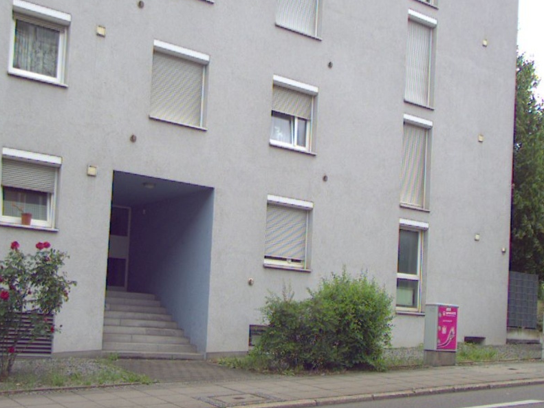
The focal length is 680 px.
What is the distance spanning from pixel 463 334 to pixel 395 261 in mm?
3605

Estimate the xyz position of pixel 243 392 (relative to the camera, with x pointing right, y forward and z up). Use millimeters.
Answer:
(-419, 9906, -2688)

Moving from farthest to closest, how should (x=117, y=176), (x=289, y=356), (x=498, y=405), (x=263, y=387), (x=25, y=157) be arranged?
(x=117, y=176) → (x=289, y=356) → (x=25, y=157) → (x=263, y=387) → (x=498, y=405)

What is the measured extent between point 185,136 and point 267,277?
3694mm

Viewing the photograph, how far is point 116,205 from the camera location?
18901 mm

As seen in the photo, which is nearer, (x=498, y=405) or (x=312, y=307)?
(x=498, y=405)

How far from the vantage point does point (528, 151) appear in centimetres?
2309

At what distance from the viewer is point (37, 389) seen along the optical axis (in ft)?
30.5

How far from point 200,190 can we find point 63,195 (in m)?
3.49

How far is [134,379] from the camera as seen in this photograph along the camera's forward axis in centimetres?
1043

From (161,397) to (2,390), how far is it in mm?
2311

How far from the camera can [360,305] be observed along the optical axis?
44.5ft

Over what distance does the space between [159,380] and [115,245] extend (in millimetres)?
7950

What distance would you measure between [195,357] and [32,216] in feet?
14.3

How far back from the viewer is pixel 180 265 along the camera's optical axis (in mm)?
15669

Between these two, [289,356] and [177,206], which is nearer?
[289,356]

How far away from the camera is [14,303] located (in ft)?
34.9

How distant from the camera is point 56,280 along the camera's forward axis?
10.4m

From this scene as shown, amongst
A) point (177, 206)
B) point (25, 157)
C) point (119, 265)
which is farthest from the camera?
point (119, 265)

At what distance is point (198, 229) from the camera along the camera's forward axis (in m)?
15.2

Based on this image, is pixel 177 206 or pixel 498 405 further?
pixel 177 206

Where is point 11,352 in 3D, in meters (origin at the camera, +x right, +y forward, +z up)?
(-4.85, 11.89, -2.62)

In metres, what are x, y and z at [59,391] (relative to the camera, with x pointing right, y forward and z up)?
(-3.04, 9.22, -2.58)
